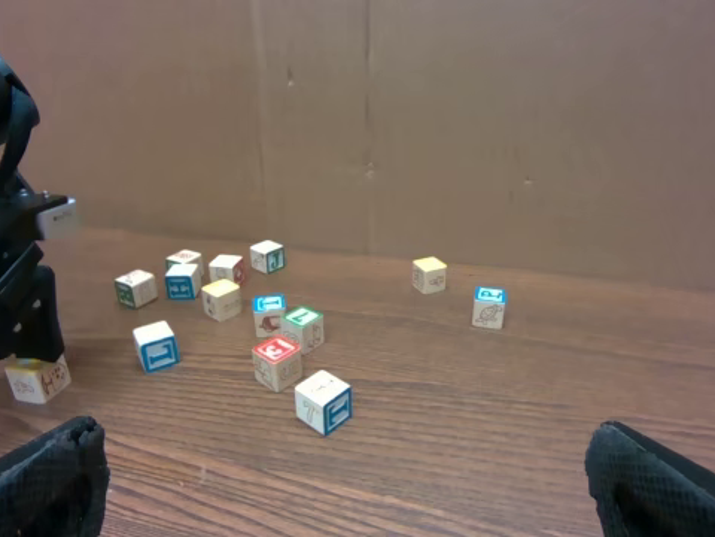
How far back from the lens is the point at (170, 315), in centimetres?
That's 51.4 centimetres.
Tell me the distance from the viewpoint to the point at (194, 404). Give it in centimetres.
38.5 centimetres or so.
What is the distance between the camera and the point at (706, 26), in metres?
0.460 metres.
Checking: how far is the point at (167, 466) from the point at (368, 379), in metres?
Somewhere around 0.167 metres.
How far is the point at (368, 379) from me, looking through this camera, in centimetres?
41.2 centimetres or so.
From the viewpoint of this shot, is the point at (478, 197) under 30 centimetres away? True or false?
false
